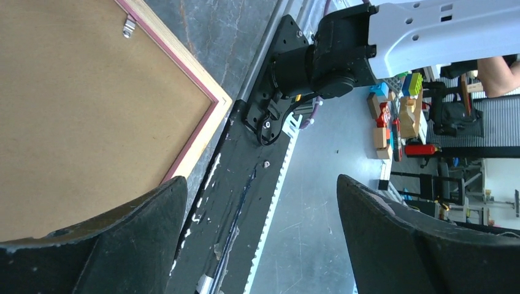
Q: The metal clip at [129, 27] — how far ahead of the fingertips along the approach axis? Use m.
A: Roughly 0.157 m ahead of the tips.
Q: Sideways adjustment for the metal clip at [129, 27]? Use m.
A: Around 0.120 m to the left.
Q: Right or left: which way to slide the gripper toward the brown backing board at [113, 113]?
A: For the brown backing board at [113, 113], it's left.
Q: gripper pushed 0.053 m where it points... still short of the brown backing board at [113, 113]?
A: yes
